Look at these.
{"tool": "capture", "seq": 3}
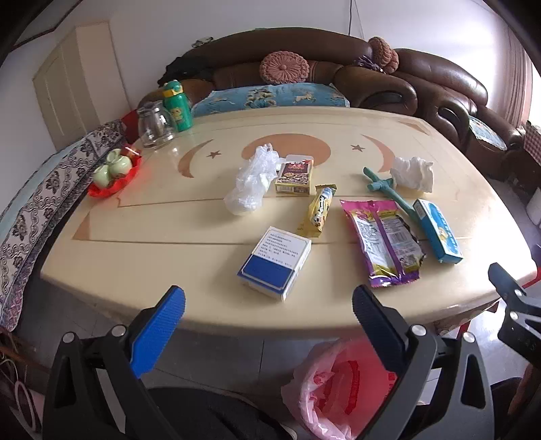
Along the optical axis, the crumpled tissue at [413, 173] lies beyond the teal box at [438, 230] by 9 cm.
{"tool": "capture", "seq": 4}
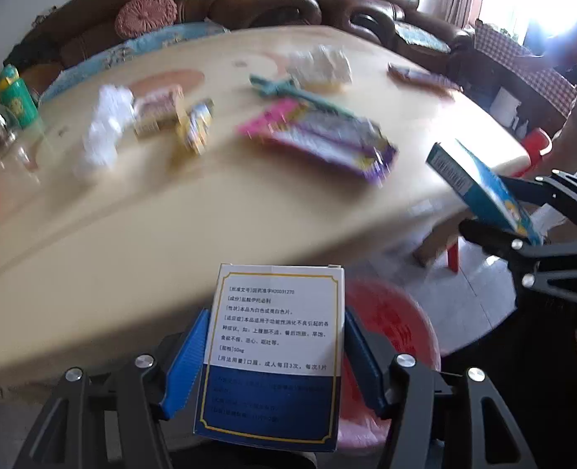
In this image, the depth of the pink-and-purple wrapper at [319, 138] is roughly 26 cm.
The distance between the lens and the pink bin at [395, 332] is 41 cm.
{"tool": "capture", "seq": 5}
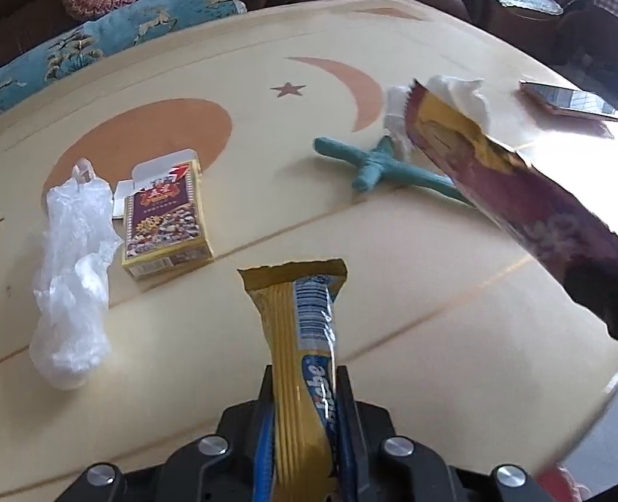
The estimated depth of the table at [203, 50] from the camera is 49 cm.
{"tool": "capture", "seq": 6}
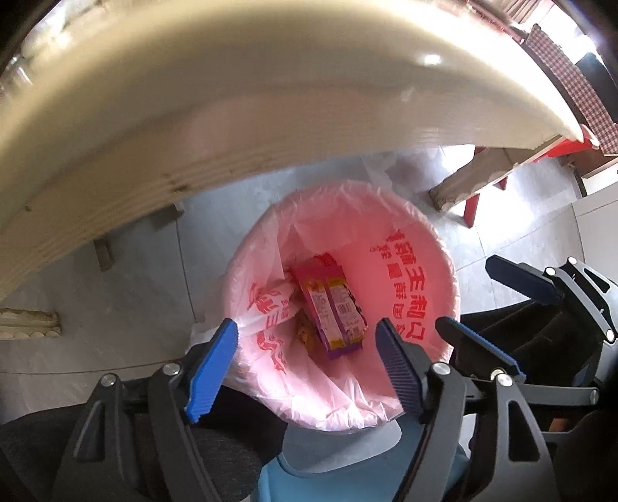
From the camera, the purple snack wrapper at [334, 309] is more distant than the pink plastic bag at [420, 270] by 10 cm.
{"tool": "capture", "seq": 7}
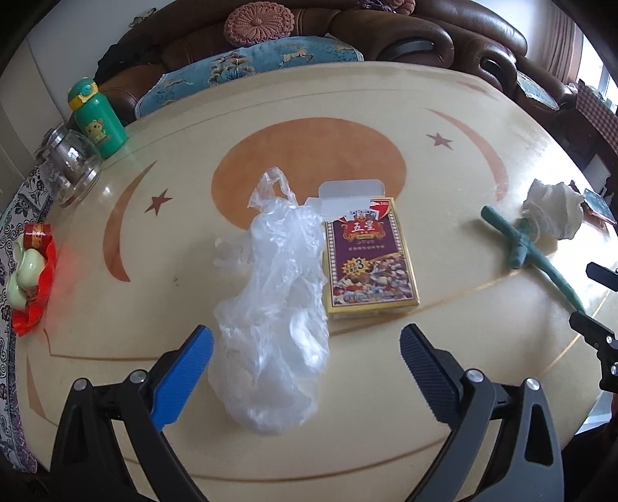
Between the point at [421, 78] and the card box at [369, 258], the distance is 49 cm.
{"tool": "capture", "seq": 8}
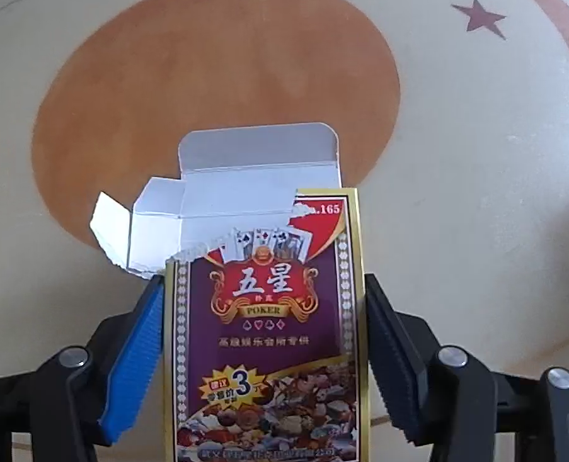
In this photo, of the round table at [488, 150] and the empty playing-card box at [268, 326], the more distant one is the round table.
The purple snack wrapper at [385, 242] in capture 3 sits 27 cm from the camera.
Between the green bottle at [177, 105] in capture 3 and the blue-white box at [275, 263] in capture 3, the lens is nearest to the blue-white box.
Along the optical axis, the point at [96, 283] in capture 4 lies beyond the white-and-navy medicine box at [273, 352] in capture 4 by 6 cm.
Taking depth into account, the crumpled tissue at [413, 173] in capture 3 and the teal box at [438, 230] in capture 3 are 15 cm apart.
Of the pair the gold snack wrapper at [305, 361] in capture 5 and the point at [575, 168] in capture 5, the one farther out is the point at [575, 168] in capture 5.
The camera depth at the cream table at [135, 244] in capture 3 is 32 cm.
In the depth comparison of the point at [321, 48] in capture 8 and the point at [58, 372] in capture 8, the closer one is the point at [58, 372] in capture 8.
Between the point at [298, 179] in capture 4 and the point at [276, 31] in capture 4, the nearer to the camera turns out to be the point at [298, 179] in capture 4.
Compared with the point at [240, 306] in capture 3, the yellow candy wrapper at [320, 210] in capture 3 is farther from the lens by 5 cm.
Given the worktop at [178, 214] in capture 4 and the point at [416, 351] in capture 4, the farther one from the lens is the point at [416, 351] in capture 4.
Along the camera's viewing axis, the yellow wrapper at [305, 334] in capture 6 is 37 cm out.
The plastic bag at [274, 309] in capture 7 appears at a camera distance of 12 cm.
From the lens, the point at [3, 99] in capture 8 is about 21 cm away.
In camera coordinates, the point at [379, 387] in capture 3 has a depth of 36 cm.
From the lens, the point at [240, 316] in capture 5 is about 21 cm away.
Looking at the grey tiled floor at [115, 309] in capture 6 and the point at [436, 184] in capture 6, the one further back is the point at [436, 184] in capture 6.
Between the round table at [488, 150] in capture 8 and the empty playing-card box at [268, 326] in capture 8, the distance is 13 cm.
